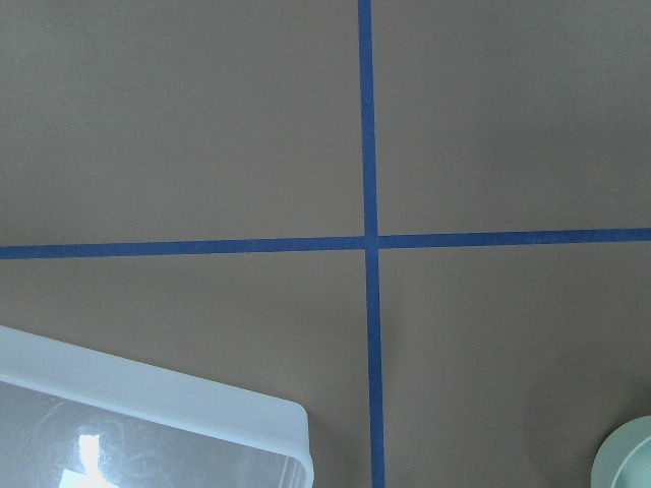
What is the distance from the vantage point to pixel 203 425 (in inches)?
10.42

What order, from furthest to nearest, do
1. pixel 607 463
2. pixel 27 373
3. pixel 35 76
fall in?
pixel 35 76 > pixel 607 463 > pixel 27 373

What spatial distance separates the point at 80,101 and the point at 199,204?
12.3 cm

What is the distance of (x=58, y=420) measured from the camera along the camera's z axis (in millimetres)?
364

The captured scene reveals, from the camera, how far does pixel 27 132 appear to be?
0.365 metres

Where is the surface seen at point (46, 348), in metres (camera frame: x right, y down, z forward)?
(-0.200, 0.073, 0.337)

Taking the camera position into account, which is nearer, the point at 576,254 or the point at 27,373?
the point at 27,373

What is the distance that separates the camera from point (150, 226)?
1.188ft

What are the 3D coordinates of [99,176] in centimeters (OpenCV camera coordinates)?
(-17.4, -5.4, 36.3)

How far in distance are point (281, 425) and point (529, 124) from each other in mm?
278

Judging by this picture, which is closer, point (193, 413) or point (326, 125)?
point (193, 413)

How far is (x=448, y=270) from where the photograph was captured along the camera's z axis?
1.166 ft

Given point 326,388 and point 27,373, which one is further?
point 326,388

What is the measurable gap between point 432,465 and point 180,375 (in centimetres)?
20.1

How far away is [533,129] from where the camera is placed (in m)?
0.354

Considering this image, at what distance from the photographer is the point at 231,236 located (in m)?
0.360

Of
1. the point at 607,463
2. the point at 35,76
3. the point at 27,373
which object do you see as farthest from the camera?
the point at 35,76

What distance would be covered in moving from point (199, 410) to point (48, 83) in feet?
0.904

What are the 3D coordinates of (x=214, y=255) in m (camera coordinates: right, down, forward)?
(-0.085, 0.007, 0.361)

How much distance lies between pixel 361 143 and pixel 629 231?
0.210m

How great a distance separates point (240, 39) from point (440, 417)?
0.324 metres

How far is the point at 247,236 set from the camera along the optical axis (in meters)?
0.360

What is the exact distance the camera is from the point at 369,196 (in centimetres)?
35.7
